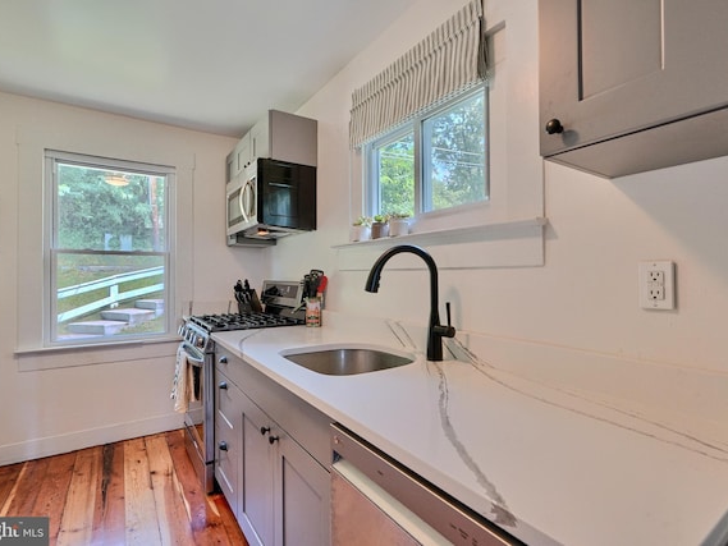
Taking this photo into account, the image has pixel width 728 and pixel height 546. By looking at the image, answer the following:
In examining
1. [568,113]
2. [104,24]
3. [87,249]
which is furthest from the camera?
[87,249]

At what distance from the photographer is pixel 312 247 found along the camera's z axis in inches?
104

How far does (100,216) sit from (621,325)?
3.32 meters

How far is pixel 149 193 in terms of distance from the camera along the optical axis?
10.2 feet

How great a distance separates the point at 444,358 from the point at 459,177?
75cm

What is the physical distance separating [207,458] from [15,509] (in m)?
0.98

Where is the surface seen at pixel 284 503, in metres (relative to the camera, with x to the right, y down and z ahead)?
(-0.26, 0.75, 1.25)

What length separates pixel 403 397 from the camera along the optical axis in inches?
39.4

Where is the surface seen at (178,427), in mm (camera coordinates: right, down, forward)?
(-1482, 1238, 3100)

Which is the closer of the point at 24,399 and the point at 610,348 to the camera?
the point at 610,348

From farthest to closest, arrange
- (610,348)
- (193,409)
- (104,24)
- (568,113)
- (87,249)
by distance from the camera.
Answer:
(87,249) > (193,409) > (104,24) > (610,348) > (568,113)

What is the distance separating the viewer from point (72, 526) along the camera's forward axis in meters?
1.90

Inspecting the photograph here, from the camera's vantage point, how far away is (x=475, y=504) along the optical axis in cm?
57

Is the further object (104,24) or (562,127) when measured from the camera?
(104,24)

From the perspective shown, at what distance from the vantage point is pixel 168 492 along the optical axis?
7.19 ft

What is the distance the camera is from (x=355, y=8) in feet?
5.85

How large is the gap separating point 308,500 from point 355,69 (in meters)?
2.12

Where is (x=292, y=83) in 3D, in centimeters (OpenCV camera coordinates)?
(-46, -122, 248)

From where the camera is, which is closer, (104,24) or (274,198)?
(104,24)

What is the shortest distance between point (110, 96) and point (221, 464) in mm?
2471

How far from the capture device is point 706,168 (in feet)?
2.79

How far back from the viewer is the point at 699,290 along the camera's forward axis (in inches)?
34.1

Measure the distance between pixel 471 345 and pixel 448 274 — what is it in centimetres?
31
